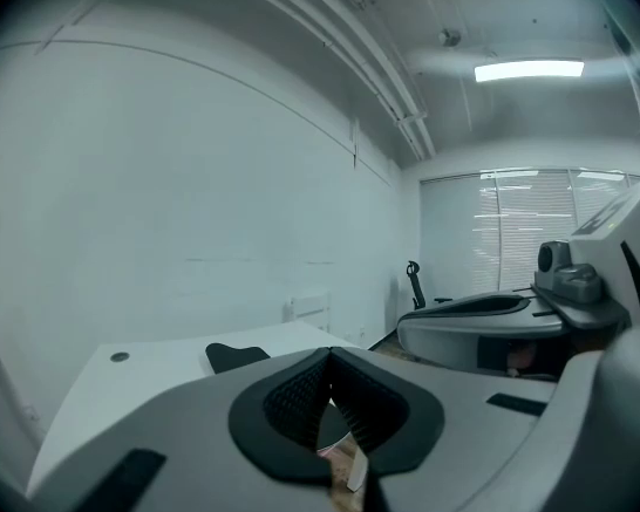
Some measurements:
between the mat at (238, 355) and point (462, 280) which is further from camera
point (462, 280)
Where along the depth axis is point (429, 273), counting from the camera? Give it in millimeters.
2151 mm
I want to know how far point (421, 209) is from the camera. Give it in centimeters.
227 cm
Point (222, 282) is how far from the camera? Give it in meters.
0.78 m
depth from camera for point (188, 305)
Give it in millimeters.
658 mm
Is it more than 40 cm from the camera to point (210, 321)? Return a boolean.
true
